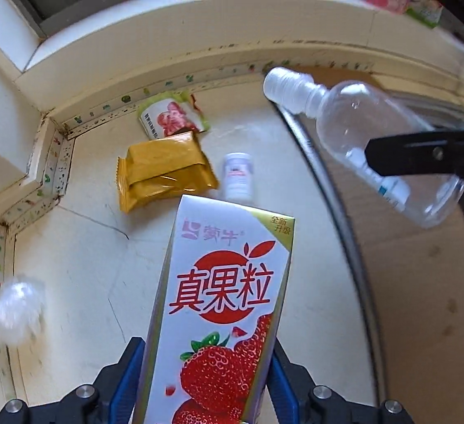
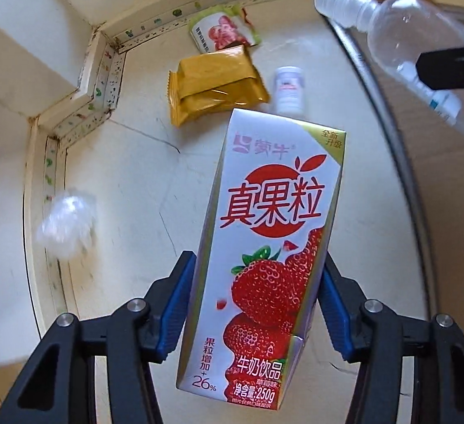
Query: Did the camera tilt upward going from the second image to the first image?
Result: Yes.
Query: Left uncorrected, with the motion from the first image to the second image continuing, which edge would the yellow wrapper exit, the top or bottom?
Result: Top.
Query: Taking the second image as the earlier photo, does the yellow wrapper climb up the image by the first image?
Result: No.
